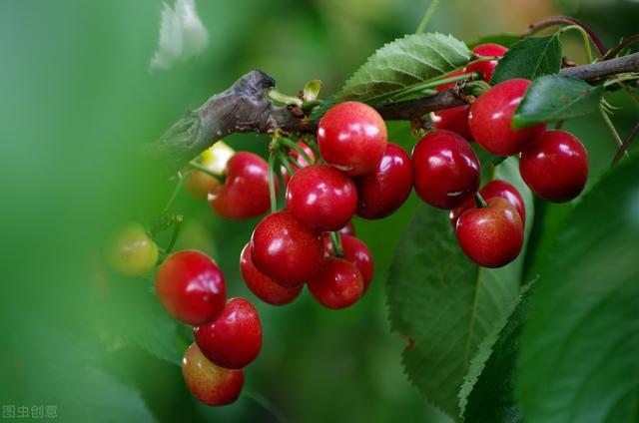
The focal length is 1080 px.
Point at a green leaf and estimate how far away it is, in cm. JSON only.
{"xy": [445, 300], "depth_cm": 35.3}
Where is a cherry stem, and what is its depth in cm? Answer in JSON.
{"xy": [567, 22], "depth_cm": 31.3}
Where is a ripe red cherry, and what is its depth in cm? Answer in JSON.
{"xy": [445, 170], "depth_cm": 26.5}
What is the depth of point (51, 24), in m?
0.151
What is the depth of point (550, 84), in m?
0.239
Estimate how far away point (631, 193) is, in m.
0.221
